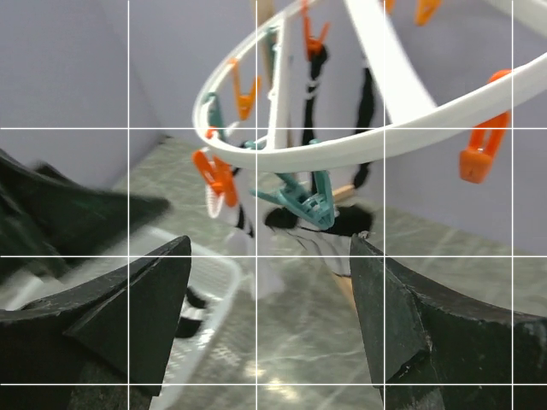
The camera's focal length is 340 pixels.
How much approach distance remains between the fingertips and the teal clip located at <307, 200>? 81mm
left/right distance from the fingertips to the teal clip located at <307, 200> right 25mm
